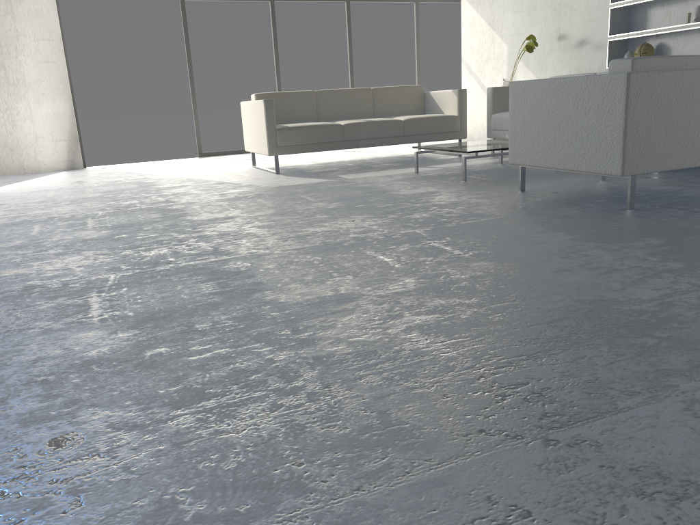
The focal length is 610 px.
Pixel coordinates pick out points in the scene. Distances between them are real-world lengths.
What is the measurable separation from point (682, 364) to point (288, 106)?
4.67 m

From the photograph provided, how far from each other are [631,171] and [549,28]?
11.7ft

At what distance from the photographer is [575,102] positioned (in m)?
2.83

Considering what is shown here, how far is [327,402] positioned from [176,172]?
480 cm

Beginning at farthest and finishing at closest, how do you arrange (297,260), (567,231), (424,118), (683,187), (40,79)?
(40,79)
(424,118)
(683,187)
(567,231)
(297,260)

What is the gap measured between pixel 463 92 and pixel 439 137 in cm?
46

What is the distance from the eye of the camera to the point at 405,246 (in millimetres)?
2285

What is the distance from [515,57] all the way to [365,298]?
17.2 ft

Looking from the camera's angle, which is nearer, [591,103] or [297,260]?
[297,260]

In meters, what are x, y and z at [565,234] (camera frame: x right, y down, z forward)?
(0.83, -0.11, 2.33)

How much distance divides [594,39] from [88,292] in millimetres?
4845

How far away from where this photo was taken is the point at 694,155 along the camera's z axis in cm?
278

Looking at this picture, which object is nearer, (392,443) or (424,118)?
(392,443)

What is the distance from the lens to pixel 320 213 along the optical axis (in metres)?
3.06

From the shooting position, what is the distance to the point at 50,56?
6160 mm

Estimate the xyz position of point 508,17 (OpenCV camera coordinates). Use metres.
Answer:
(1.62, -2.50, 6.19)

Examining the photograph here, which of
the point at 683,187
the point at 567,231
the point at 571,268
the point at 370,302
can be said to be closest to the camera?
the point at 370,302

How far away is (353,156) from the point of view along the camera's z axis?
240 inches

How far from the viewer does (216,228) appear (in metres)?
2.83

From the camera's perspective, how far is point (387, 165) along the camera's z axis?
5.09m

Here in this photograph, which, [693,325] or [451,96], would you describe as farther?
[451,96]

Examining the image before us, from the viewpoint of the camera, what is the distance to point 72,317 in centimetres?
169

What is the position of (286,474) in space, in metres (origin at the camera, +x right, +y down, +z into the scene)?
(-0.10, 0.32, 0.92)
